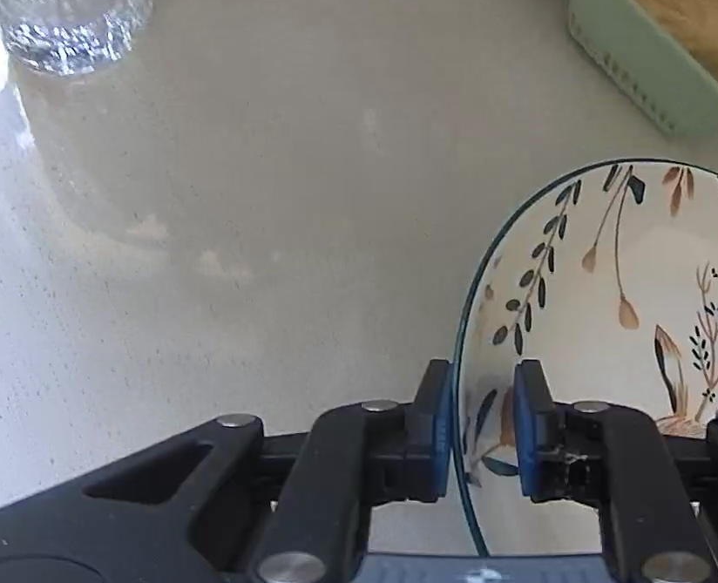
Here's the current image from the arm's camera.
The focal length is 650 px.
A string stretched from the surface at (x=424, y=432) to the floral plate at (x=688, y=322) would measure 142 mm.
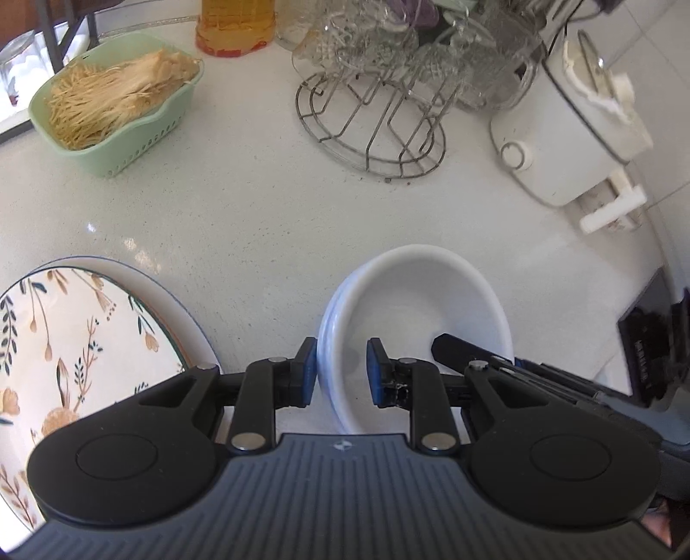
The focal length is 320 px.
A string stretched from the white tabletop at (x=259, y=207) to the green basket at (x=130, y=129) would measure 118 mm.
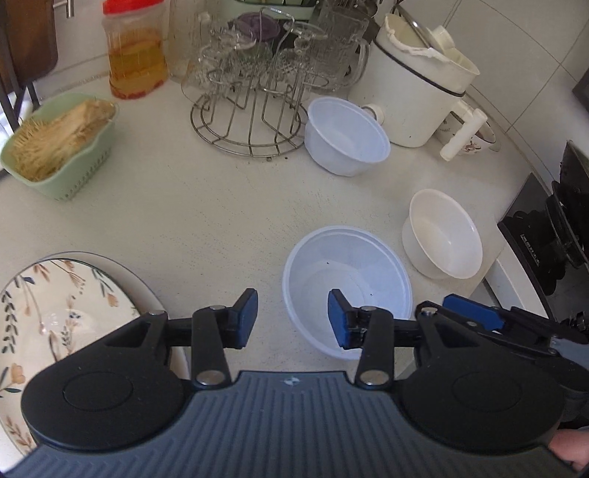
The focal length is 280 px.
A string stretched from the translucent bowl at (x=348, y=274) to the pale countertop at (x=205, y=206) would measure 162 mm.
